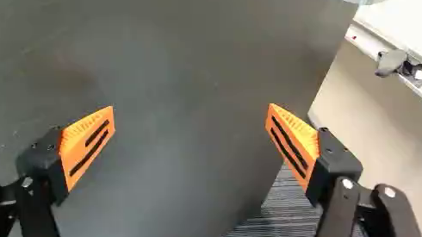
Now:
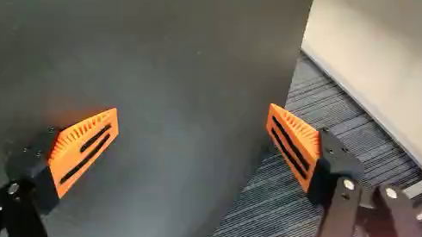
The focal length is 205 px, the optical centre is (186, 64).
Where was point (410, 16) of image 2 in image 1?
[420, 117]
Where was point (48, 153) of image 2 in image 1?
moved
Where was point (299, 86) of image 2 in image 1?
hidden
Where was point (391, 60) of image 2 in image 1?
[396, 156]
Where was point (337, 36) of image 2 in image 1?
[348, 117]
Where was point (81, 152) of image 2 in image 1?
moved
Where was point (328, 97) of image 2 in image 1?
hidden
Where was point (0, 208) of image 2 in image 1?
on the gripper
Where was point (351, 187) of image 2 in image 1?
on the gripper
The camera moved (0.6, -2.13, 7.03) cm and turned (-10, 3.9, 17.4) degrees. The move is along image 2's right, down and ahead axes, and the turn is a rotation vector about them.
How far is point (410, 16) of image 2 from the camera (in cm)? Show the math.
In image 1: (420, 117)
Lens distortion: too large to triangulate
Estimated depth ~ 71.2 cm
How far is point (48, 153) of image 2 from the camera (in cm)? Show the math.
In image 1: it moved, so can't triangulate
Estimated depth ~ 12.1 cm
